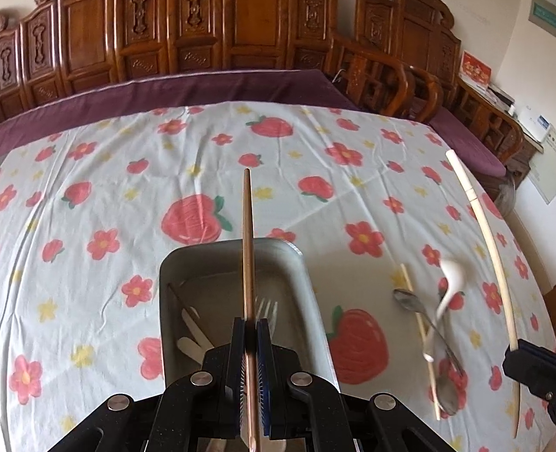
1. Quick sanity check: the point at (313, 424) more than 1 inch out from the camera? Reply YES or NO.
YES
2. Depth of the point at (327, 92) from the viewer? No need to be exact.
35 inches
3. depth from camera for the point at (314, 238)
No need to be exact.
12 inches
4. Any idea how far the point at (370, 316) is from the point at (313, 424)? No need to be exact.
9 inches
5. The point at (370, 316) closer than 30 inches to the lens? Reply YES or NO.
YES
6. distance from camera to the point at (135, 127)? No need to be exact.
17 inches
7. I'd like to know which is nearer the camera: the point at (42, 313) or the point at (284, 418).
The point at (284, 418)
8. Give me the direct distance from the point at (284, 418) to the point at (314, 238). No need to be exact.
10 inches
